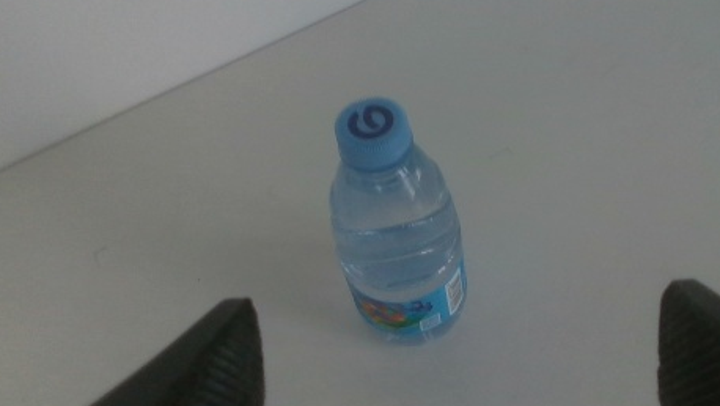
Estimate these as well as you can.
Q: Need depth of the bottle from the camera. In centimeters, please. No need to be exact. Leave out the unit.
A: 33
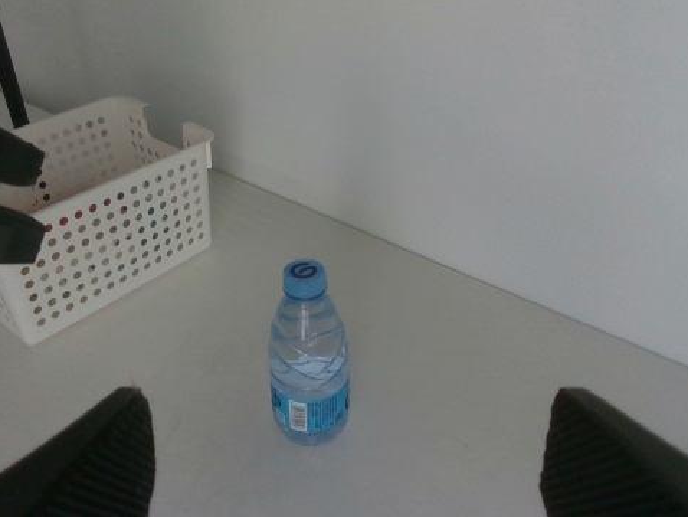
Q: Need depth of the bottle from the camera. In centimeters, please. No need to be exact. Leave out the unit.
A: 47
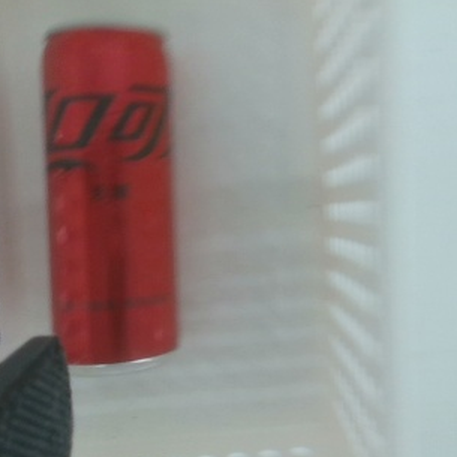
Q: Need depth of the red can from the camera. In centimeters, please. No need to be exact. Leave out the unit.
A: 26
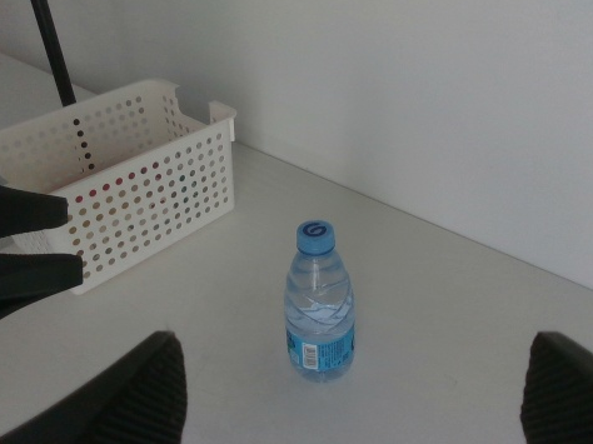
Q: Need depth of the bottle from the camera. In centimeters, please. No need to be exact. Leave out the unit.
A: 47
